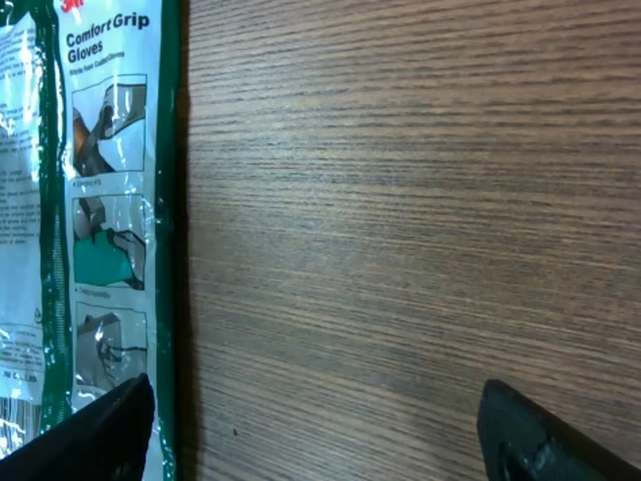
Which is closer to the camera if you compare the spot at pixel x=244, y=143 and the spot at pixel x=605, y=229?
Should be the spot at pixel x=605, y=229.

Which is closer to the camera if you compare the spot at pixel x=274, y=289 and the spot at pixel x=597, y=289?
Should be the spot at pixel x=597, y=289.

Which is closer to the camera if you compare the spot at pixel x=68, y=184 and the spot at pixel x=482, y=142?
Should be the spot at pixel x=482, y=142.

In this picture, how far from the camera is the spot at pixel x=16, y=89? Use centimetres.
21.4 centimetres, roughly.

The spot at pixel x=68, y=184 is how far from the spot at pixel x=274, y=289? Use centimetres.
That's roughly 11.2 centimetres.

